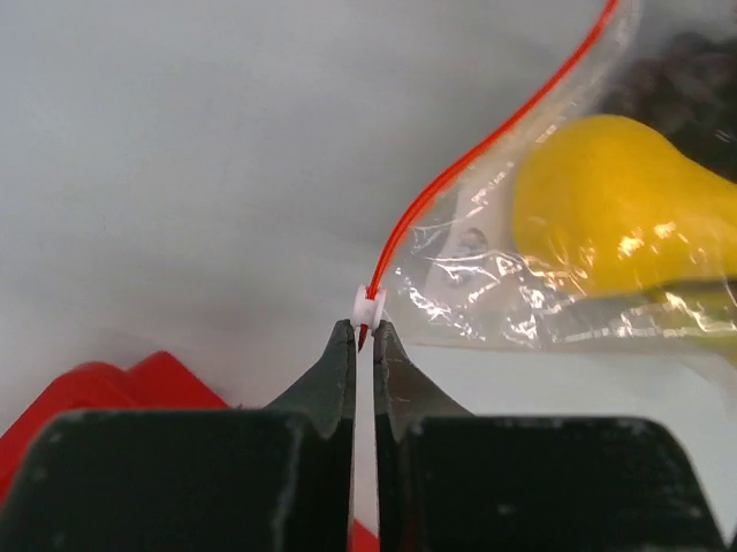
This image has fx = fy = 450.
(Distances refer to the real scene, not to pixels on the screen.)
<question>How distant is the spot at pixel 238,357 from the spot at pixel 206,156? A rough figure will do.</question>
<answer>5 inches</answer>
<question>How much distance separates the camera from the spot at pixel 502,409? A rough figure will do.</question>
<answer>11 inches</answer>
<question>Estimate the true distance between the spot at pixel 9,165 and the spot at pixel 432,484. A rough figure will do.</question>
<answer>12 inches</answer>
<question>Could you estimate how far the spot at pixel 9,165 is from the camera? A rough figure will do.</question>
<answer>10 inches</answer>
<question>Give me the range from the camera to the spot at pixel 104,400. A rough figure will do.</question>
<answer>8 inches</answer>
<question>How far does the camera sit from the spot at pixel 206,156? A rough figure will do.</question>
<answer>10 inches</answer>
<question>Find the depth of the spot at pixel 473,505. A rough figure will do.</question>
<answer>1 inch</answer>
